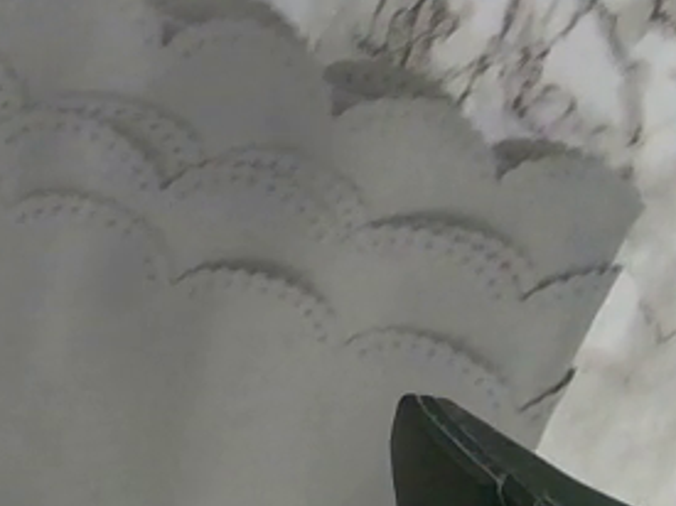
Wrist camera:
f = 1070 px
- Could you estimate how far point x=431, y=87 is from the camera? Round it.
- Around 22 centimetres.
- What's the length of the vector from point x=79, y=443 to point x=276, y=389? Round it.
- Around 4 centimetres.
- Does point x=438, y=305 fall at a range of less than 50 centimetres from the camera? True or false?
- True.
